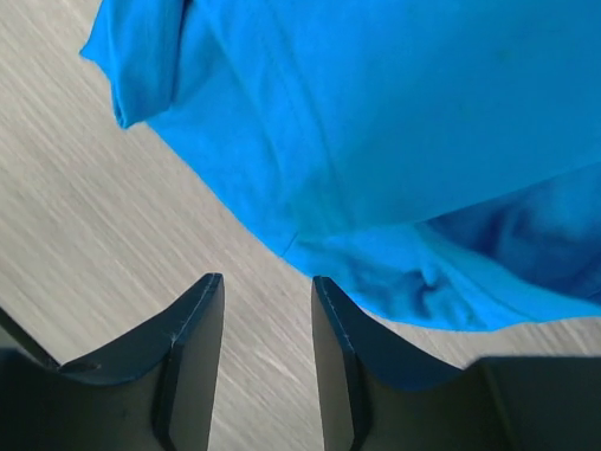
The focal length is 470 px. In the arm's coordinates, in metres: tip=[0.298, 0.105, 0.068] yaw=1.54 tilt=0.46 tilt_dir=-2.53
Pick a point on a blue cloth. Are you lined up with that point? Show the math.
Blue cloth: at (420, 117)
Spot straight below the gripper: (300, 218)
Gap right in the image ≈ 0.041 m
Gap up in the image ≈ 0.048 m
Image right, in the arm's axes = (cos(yaw), sin(yaw)) = (cos(1.54), sin(1.54)) = (0.031, 1.000)
Image up, in the arm's axes = (-sin(yaw), cos(yaw)) = (-1.000, 0.031)
Move = gap right × image right + gap up × image up = 0.041 × (0.031, 1.000) + 0.048 × (-1.000, 0.031) = (-0.047, 0.042) m
New position = tip + move = (0.298, 0.105) + (-0.047, 0.042) = (0.251, 0.147) m
Distance to move = √((-0.047)² + 0.042²) = 0.063 m
Lined up (within 0.02 m)? 0.063 ≥ 0.02, so no
